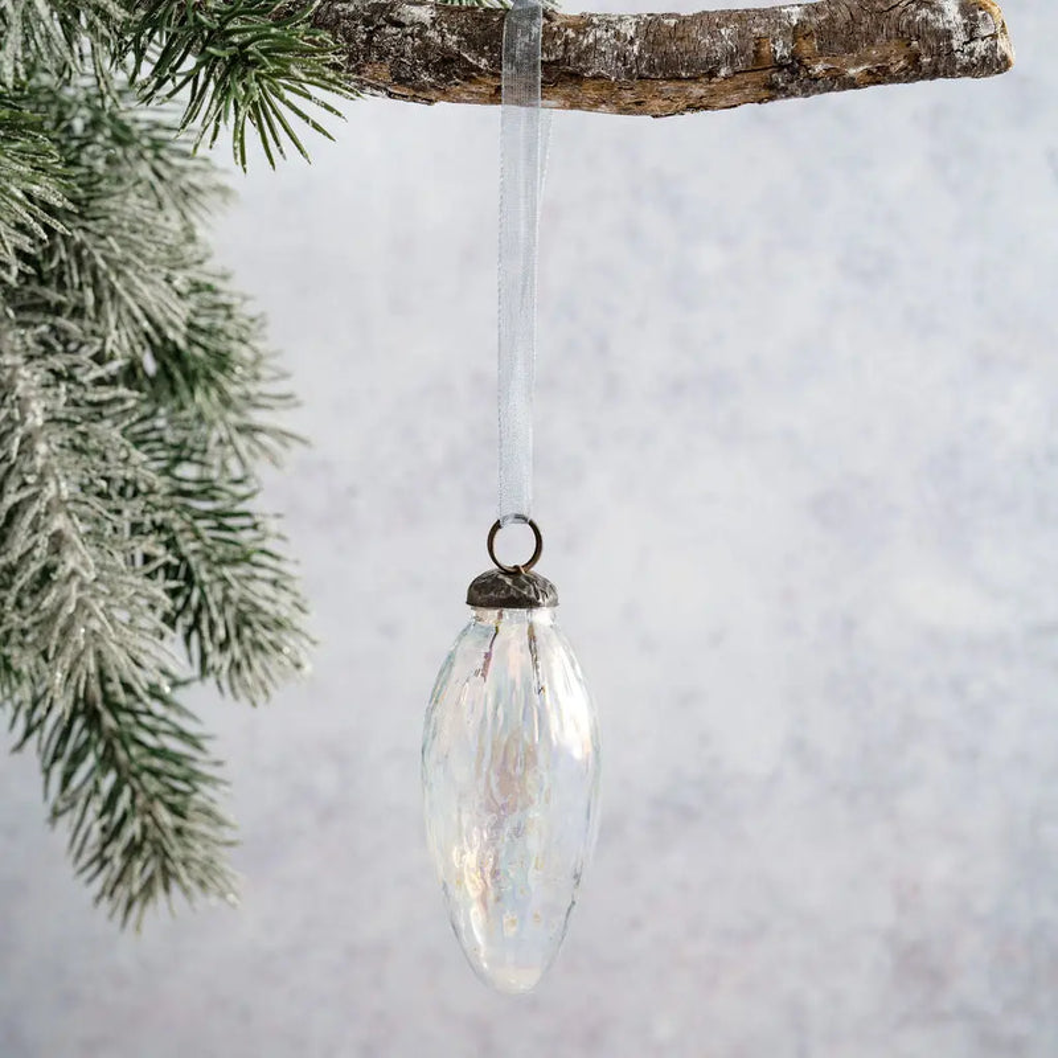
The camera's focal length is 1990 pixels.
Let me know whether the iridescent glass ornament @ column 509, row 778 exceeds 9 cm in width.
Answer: No.
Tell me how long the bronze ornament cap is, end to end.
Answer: 2.2 cm or so.
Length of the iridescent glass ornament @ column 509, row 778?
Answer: Somewhere around 10.3 cm.
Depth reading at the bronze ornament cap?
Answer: Depth: 48.9 cm.
